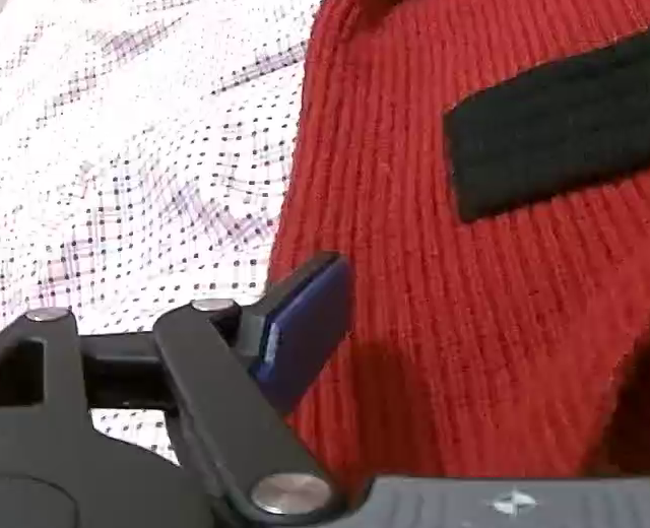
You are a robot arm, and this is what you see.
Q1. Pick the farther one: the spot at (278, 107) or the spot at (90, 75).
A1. The spot at (90, 75).

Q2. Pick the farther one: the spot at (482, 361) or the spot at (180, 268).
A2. The spot at (180, 268).

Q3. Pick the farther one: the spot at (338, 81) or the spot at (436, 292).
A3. The spot at (338, 81).

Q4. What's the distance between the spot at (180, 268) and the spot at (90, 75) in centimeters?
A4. ~27.2 cm.

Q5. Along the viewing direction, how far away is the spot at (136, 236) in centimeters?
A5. ~30.5 cm.

